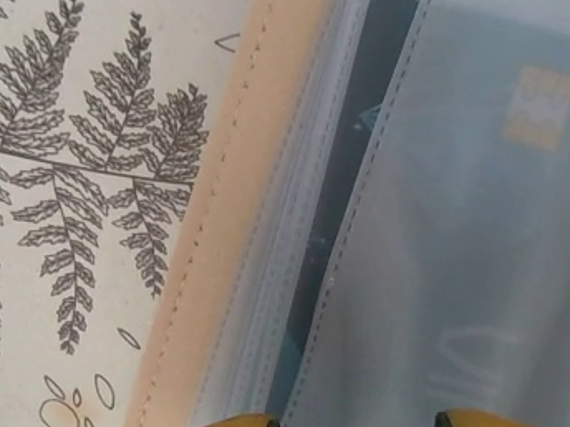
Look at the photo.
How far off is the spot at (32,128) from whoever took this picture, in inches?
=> 4.7 in
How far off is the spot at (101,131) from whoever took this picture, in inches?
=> 4.6 in
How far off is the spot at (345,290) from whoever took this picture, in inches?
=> 4.0 in
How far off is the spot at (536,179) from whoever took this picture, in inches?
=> 3.6 in
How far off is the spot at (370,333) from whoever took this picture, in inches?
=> 4.0 in
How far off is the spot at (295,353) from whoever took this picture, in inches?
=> 4.2 in
